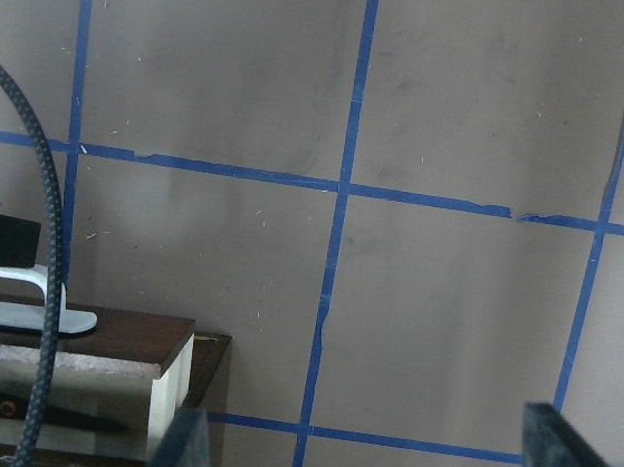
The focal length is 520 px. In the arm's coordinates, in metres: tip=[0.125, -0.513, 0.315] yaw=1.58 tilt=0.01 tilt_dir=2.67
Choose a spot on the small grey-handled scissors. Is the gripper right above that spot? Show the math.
Small grey-handled scissors: at (61, 416)
Where the gripper would land: (337, 258)
Gap right in the image ≈ -0.191 m
Gap up in the image ≈ -0.082 m
Image right, in the arm's axes = (cos(yaw), sin(yaw)) = (cos(1.58), sin(1.58)) = (-0.009, 1.000)
Image up, in the arm's axes = (-sin(yaw), cos(yaw)) = (-1.000, -0.009)
Move = gap right * image right + gap up * image up = -0.191 * (-0.009, 1.000) + (-0.082) * (-1.000, -0.009) = (0.084, -0.190) m
New position = tip + move = (0.125, -0.513) + (0.084, -0.190) = (0.209, -0.703) m
Distance to move = sqrt(0.084^2 + (-0.190)^2) = 0.208 m
Lined up (within 0.02 m)? 0.208 >= 0.02, so no
